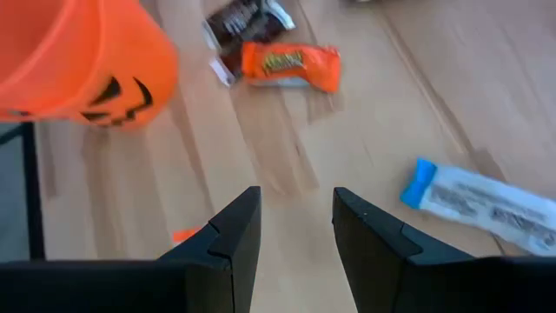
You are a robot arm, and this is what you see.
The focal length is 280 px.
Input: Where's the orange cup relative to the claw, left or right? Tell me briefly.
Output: For the orange cup, it's left.
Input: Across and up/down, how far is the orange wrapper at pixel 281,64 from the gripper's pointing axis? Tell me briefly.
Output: Go 0.7 cm left and 4.4 cm up.
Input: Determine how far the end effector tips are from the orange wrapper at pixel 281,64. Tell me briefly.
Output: The orange wrapper at pixel 281,64 is 13.9 cm away.
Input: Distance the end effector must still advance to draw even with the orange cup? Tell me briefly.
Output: 9.0 cm forward.
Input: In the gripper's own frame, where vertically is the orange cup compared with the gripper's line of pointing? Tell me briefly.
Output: 5.1 cm up in the wrist view.
